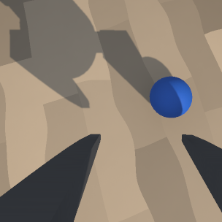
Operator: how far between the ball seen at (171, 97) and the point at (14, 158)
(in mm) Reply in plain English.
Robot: I'd say 179 mm.
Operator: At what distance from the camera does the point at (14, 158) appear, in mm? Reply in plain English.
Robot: Somewhere near 209 mm.
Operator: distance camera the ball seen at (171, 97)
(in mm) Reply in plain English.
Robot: 151 mm or so.
